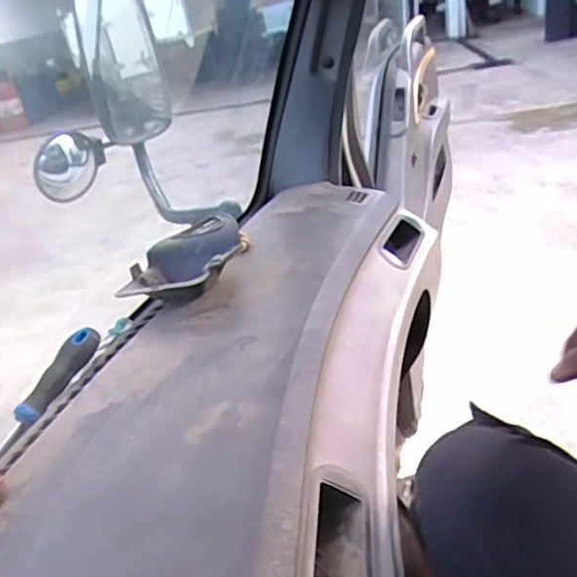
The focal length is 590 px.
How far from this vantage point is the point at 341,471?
45.9cm

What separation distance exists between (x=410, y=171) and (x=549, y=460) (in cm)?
127.9

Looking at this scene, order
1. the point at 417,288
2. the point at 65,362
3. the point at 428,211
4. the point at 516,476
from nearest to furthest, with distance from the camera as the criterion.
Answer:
the point at 516,476 → the point at 65,362 → the point at 417,288 → the point at 428,211

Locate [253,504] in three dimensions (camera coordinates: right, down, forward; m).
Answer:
(-0.023, 0.145, 0.391)

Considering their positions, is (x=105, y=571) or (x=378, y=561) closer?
(x=105, y=571)

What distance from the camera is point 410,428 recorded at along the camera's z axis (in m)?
1.316

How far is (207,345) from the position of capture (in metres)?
0.557

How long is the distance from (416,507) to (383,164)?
124.4cm

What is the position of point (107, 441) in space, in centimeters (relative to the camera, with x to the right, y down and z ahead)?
(-14.1, 11.9, 45.4)

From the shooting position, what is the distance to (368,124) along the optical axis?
4.637 feet

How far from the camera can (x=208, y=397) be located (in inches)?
19.24

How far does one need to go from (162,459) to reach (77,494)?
0.063m

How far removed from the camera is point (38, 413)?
1.737ft

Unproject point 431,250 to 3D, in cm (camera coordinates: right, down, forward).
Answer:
(20.2, -5.3, 84.1)

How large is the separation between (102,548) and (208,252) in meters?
0.393

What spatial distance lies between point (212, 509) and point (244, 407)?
10.1cm

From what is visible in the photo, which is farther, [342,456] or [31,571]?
[342,456]

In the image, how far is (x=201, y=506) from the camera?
38.9 cm

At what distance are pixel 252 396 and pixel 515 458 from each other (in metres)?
0.206

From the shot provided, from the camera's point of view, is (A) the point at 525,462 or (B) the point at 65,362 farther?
(B) the point at 65,362

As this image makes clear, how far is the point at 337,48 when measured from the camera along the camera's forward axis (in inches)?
34.56

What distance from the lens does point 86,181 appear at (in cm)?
127.1

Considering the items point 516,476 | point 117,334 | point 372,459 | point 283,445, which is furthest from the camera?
point 117,334
